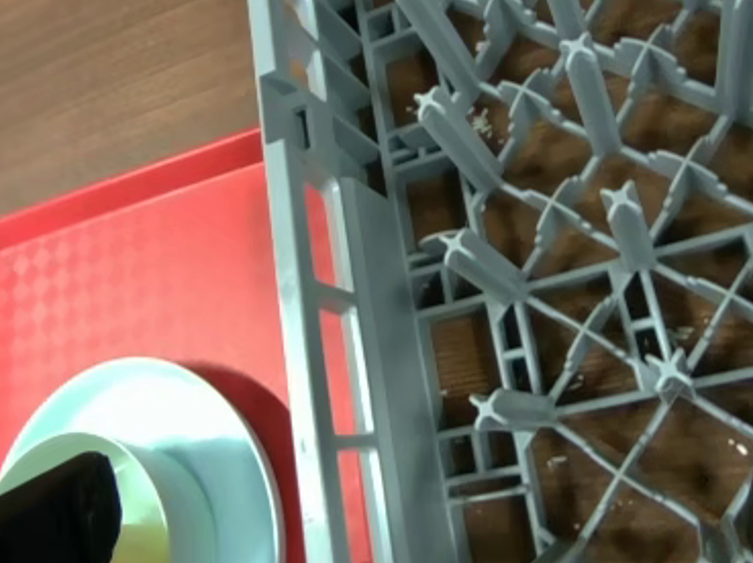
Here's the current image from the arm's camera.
In which horizontal direction in the image should the gripper be moved to line up with the light-blue plate at pixel (137, 400)?
A. left B. right
A
Hey, if I nudge the gripper 200 mm forward, are the fingertips going to end up short of the red tray at pixel (127, 270)?
A. Yes B. No
A
What vertical direction in the picture is the red tray at pixel (127, 270) from the light-blue plate at pixel (137, 400), up or down?
A. down B. up
B
In this wrist photo, which way must the red tray at pixel (127, 270) be shifted sideways to sit at the horizontal centre?
A. right B. left
A
